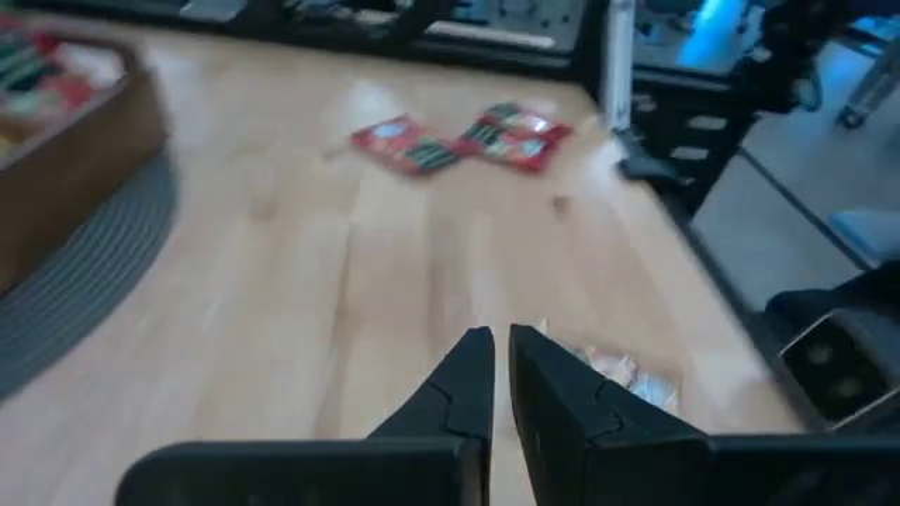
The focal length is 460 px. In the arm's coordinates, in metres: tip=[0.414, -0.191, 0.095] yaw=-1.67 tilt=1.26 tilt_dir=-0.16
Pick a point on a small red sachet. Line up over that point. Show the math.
Small red sachet: at (529, 125)
Where the gripper would land: below the image
Error right in the image ~ 0.071 m
Error up in the image ~ 0.327 m
Image right, in the arm's axes = (cos(yaw), sin(yaw)) = (cos(-1.67), sin(-1.67)) = (-0.099, -0.995)
Image up, in the arm's axes = (-sin(yaw), cos(yaw)) = (0.995, -0.099)
Move = error right * image right + error up * image up = 0.071 * (-0.099, -0.995) + 0.327 * (0.995, -0.099) = (0.318, -0.103) m
Goal = tip + move = (0.414, -0.191) + (0.318, -0.103) = (0.732, -0.294) m
Distance to move = sqrt(0.318**2 + (-0.103)**2) = 0.334 m
Lined up to begin with (within 0.02 m)? 0.334 >= 0.02, so no
